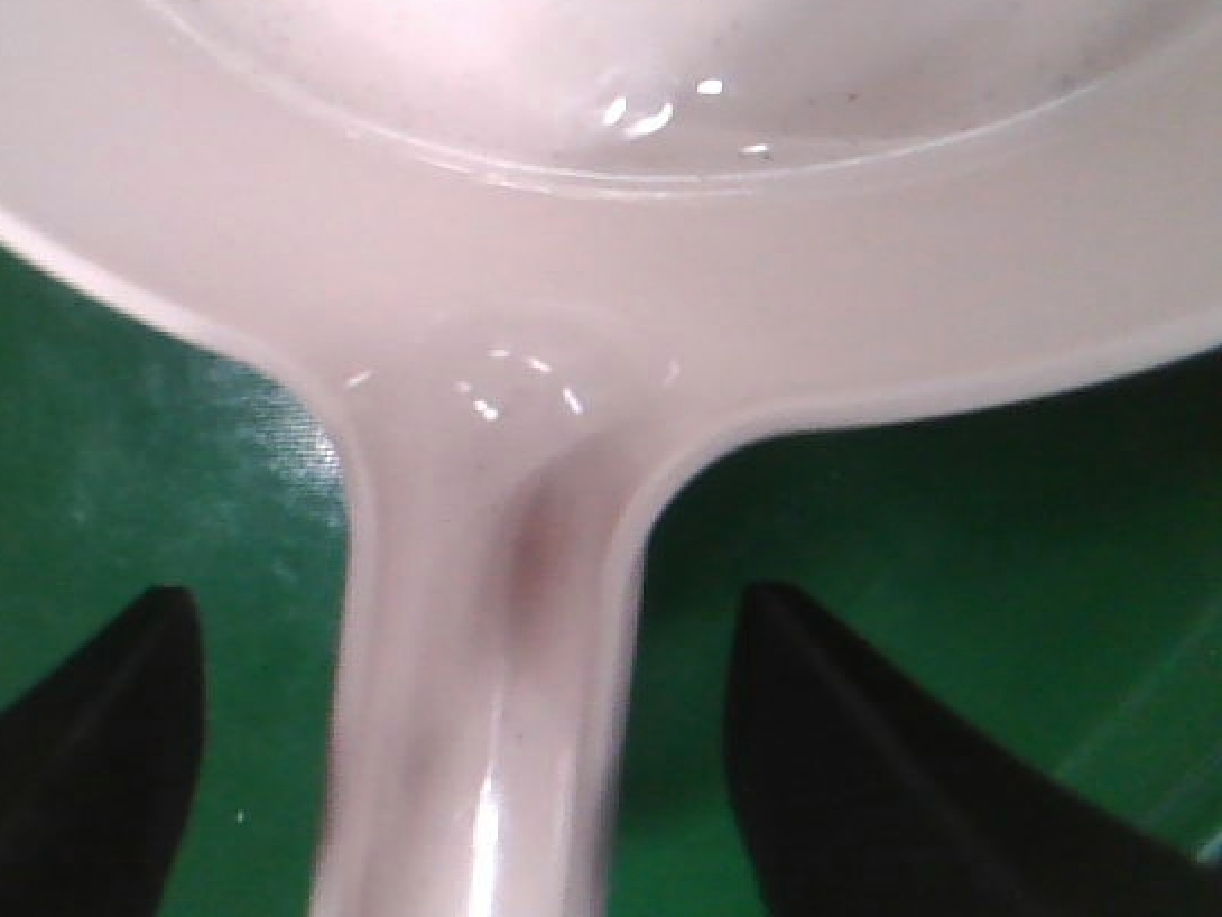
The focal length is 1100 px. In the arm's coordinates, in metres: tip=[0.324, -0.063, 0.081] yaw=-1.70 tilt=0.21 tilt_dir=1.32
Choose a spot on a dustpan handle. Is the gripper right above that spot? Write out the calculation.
Dustpan handle: at (471, 794)
Going straight down, the gripper lands at: (477, 662)
Error right in the image ≈ 0.002 m
Error up in the image ≈ -0.006 m
Image right, in the arm's axes = (cos(yaw), sin(yaw)) = (cos(-1.70), sin(-1.70)) = (-0.129, -0.992)
Image up, in the arm's axes = (-sin(yaw), cos(yaw)) = (0.992, -0.129)
Move = error right × image right + error up × image up = 0.002 × (-0.129, -0.992) + (-0.006) × (0.992, -0.129) = (-0.006, -0.001) m
New position = tip + move = (0.324, -0.063) + (-0.006, -0.001) = (0.318, -0.064) m
Distance to move = √((-0.006)² + (-0.001)²) = 0.006 m
Lined up (within 0.02 m)? 0.006 < 0.02, so yes
